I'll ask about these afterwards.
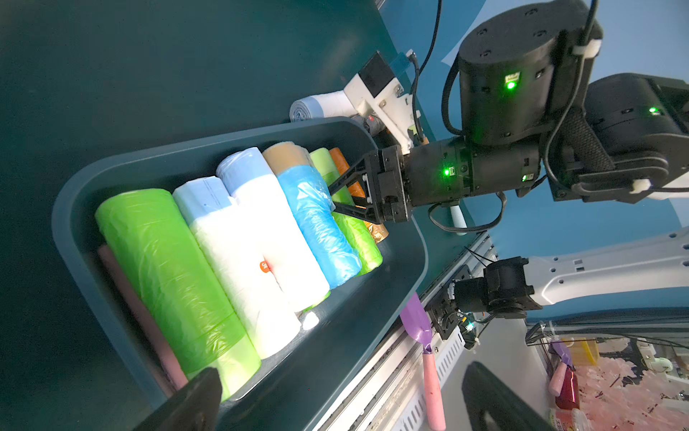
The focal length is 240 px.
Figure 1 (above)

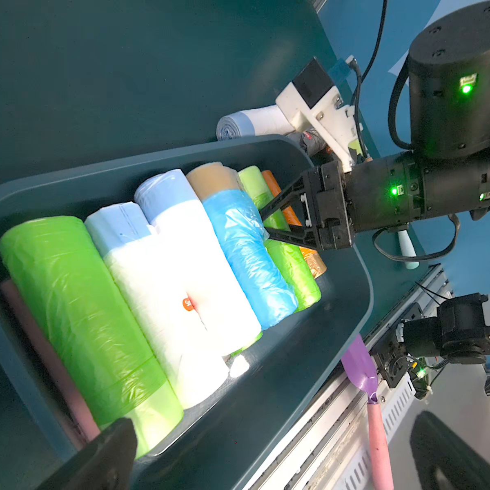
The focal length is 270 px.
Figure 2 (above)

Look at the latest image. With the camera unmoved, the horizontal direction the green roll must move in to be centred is right.
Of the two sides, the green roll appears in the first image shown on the left.
